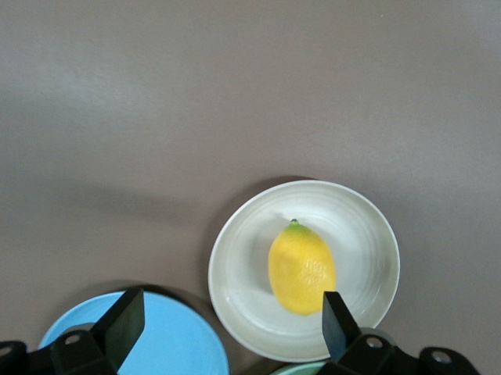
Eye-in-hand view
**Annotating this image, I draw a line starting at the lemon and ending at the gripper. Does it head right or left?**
Left.

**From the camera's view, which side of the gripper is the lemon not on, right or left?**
Left.

